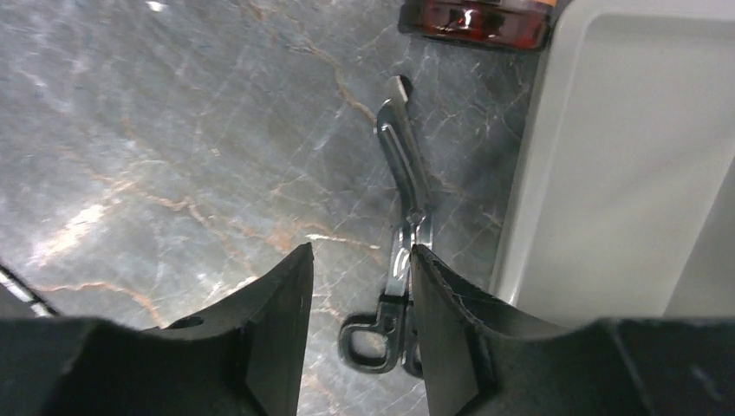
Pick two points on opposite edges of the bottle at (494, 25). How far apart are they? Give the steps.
Physical span ≈ 4.1 cm
Edge pixels: (398, 25), (549, 25)
Apparent span = 549 - 398 = 151 px
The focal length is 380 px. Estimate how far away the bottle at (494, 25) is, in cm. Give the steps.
Depth = focal length × physical span / apparent span = 380 × 4.1 / 151 = 10.3 cm
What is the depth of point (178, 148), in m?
0.16
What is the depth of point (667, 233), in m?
0.15
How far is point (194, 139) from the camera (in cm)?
16.0
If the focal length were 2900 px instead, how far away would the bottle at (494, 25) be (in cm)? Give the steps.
Depth = focal length × physical span / apparent span = 2900 × 4.1 / 151 = 78.7 cm
